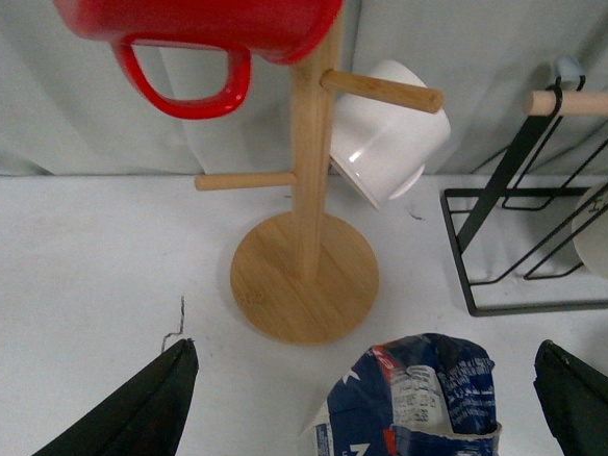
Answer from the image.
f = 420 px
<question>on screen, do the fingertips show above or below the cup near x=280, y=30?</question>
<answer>Below</answer>
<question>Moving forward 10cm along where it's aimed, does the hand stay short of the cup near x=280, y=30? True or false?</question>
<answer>False</answer>
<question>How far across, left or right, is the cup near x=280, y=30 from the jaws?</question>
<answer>2.1cm to the left</answer>
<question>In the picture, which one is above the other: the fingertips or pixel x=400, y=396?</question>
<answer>The fingertips</answer>
